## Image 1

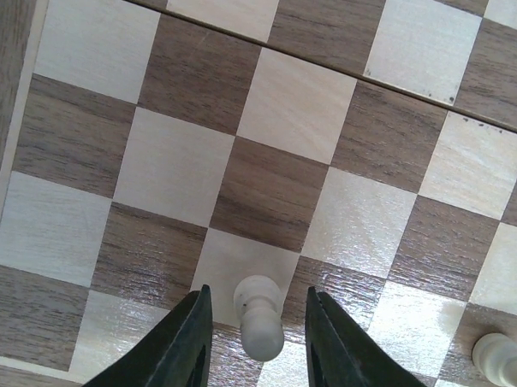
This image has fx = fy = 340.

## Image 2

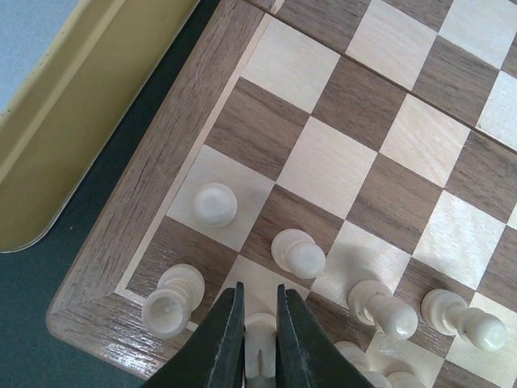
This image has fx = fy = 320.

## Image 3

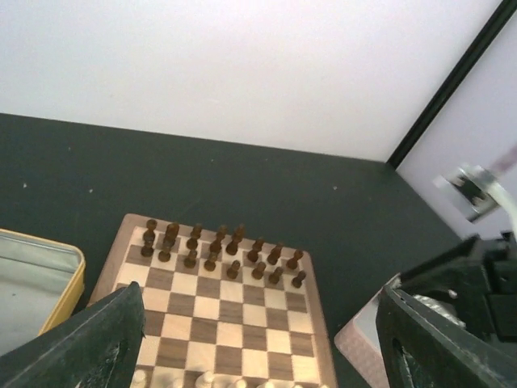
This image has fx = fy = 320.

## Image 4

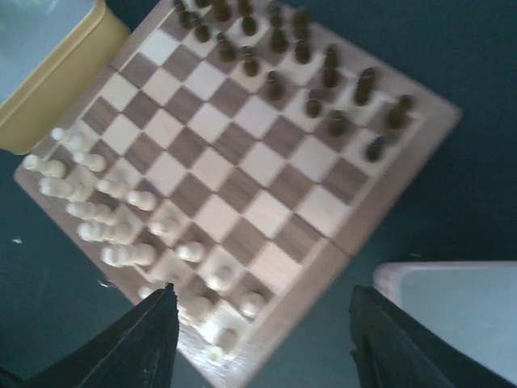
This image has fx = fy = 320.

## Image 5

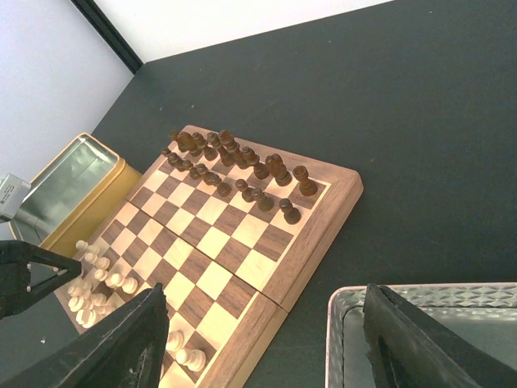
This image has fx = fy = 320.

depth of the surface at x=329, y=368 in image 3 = 37.7cm
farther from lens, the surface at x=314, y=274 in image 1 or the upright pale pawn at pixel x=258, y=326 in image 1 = the surface at x=314, y=274 in image 1
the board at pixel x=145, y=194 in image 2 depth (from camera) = 11.6cm
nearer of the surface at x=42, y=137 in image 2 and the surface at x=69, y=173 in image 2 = the surface at x=42, y=137 in image 2
